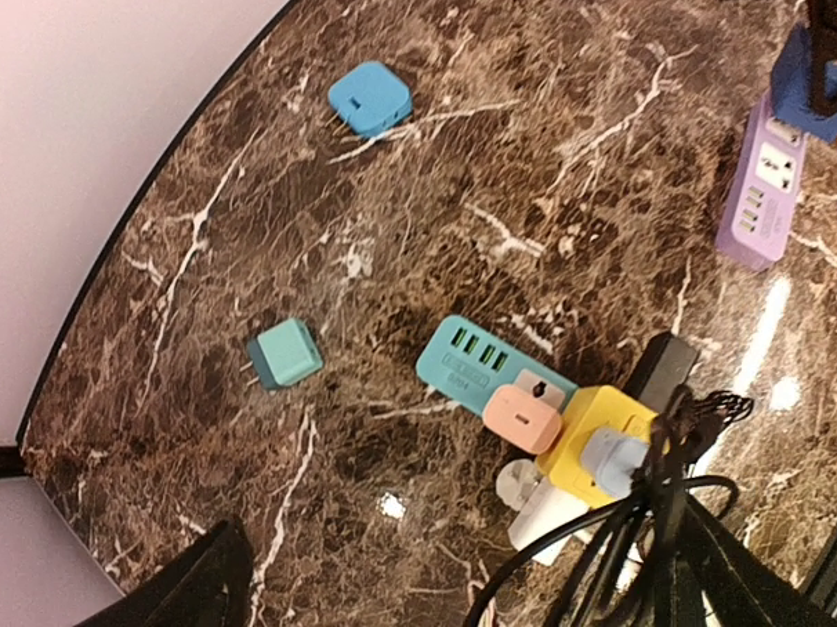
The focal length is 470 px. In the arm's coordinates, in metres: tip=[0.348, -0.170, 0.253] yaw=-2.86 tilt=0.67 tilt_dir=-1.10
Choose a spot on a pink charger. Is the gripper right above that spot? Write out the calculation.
Pink charger: at (517, 416)
Spot straight below the gripper: (476, 453)
Offset right in the image ~ 0.026 m
Offset up in the image ~ 0.026 m
Image right, in the arm's axes = (cos(yaw), sin(yaw)) = (cos(-2.86), sin(-2.86)) = (-0.961, -0.278)
Image up, in the arm's axes = (-sin(yaw), cos(yaw)) = (0.278, -0.961)
Move = offset right * image right + offset up * image up = 0.026 * (-0.961, -0.278) + 0.026 * (0.278, -0.961) = (-0.018, -0.032) m
New position = tip + move = (0.348, -0.170) + (-0.018, -0.032) = (0.330, -0.202) m
Length of the move = sqrt((-0.018)**2 + (-0.032)**2) = 0.037 m
Lined up (within 0.02 m)? 0.037 >= 0.02, so no
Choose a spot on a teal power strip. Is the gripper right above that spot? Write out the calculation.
Teal power strip: at (464, 361)
Spot straight below the gripper: (476, 453)
Offset right in the image ~ -0.005 m
Offset up in the image ~ 0.063 m
Image right, in the arm's axes = (cos(yaw), sin(yaw)) = (cos(-2.86), sin(-2.86)) = (-0.961, -0.278)
Image up, in the arm's axes = (-sin(yaw), cos(yaw)) = (0.278, -0.961)
Move = offset right * image right + offset up * image up = -0.005 * (-0.961, -0.278) + 0.063 * (0.278, -0.961) = (0.022, -0.059) m
New position = tip + move = (0.348, -0.170) + (0.022, -0.059) = (0.370, -0.229) m
Length of the move = sqrt(0.022**2 + (-0.059)**2) = 0.063 m
Lined up (within 0.02 m)? 0.063 >= 0.02, so no
